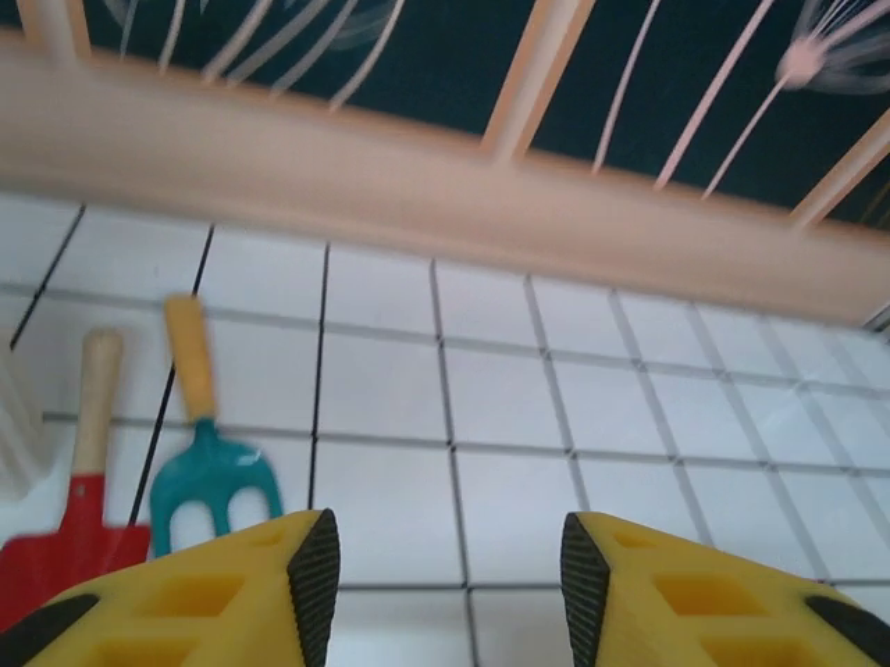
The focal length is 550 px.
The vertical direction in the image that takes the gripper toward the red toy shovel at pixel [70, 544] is down.
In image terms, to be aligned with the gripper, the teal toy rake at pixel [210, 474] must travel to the right.
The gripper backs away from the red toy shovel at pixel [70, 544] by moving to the right.
